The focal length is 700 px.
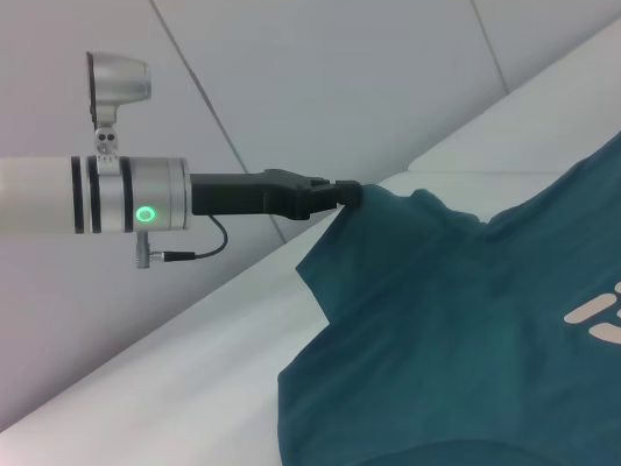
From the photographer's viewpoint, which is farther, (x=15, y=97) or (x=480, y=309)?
(x=15, y=97)

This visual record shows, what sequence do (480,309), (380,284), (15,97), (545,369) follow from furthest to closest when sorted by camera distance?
(15,97), (380,284), (480,309), (545,369)

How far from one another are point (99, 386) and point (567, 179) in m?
0.540

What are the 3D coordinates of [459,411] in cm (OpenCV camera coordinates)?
(8.9, 10.7, 41.7)

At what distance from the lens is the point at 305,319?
2.205 ft

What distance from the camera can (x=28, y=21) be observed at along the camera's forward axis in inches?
31.01

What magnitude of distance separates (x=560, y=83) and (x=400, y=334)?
551mm

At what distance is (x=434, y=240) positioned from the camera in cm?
62.9

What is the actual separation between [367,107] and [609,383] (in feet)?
2.167

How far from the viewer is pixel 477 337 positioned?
48.0 cm

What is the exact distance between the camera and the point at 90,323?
886mm

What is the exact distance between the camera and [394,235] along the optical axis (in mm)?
633

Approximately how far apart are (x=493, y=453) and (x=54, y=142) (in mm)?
636

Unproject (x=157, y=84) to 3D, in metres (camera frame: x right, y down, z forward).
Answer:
(-0.182, -0.177, 0.861)

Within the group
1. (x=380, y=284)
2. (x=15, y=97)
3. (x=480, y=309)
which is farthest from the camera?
(x=15, y=97)

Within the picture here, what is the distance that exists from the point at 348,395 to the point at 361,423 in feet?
0.128

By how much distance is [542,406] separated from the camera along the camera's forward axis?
0.385m

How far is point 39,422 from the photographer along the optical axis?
78.4cm

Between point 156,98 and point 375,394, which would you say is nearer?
point 375,394

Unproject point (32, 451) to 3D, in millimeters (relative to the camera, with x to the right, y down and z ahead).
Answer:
(-276, 218, 717)

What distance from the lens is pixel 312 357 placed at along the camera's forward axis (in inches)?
22.45

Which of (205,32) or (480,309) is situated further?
(205,32)

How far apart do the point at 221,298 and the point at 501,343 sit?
47.3 centimetres
